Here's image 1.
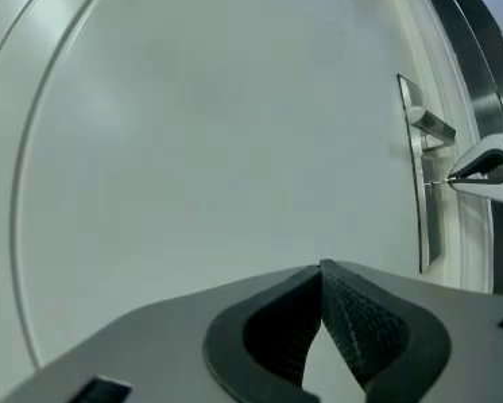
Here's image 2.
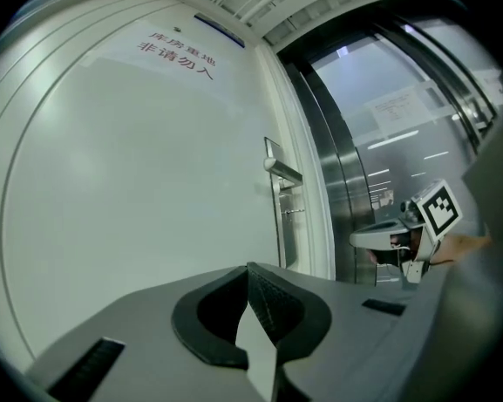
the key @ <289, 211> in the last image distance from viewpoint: 12 inches
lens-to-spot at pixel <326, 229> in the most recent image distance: 14 inches
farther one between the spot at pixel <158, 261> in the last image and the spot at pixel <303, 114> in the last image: the spot at pixel <303, 114> in the last image
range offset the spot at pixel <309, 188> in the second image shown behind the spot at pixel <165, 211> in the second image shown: 9 inches
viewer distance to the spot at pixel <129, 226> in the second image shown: 4 inches
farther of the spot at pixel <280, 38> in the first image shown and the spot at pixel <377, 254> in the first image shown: the spot at pixel <377, 254> in the first image shown
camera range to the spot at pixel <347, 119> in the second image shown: 23 inches
